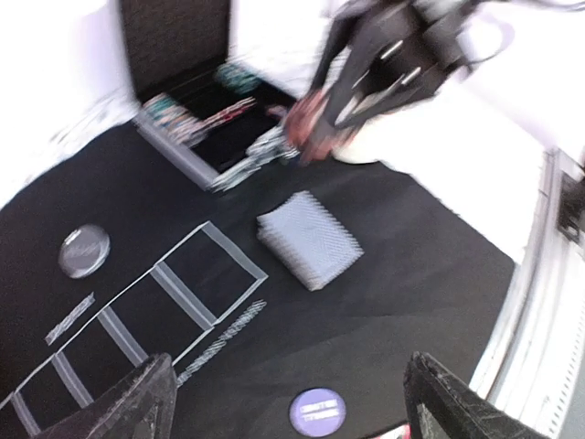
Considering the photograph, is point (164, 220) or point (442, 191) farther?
point (442, 191)

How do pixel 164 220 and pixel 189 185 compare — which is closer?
pixel 164 220

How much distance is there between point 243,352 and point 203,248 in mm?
121

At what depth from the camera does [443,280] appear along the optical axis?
33.7 centimetres

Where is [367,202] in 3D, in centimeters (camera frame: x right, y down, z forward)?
(10.0, -1.6, 38.9)

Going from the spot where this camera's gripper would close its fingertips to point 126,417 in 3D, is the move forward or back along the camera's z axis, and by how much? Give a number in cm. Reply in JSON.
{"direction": "back", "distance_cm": 3.3}

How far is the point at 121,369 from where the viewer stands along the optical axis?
0.809ft

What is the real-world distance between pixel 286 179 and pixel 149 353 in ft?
0.853

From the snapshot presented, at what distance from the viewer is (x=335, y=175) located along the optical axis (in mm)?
410

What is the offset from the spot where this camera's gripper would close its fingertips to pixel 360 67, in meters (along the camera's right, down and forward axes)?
(0.041, -0.138, 0.071)

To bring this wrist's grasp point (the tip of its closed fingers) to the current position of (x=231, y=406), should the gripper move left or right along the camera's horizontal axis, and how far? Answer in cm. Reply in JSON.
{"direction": "left", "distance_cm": 5.3}

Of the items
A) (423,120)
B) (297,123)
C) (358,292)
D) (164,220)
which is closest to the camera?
(297,123)

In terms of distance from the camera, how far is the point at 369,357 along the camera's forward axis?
0.925ft

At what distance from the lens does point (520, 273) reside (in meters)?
0.352

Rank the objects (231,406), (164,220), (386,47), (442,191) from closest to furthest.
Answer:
(386,47)
(231,406)
(164,220)
(442,191)

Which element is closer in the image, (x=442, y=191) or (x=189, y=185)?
(x=189, y=185)

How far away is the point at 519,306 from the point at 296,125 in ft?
1.225

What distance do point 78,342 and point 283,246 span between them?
243mm

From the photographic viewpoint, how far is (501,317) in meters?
0.314

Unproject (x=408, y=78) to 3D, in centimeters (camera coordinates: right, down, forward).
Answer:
(7.4, -8.6, 17.2)

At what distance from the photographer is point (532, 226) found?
15.90 inches

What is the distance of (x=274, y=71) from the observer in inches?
21.77

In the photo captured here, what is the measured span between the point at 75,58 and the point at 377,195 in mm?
519

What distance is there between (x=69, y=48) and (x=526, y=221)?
78.8 cm

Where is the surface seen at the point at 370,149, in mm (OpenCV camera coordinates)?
(113, -92, 420)

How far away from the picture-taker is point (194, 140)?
1.283 ft

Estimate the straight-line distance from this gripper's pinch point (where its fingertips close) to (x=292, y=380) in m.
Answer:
0.199
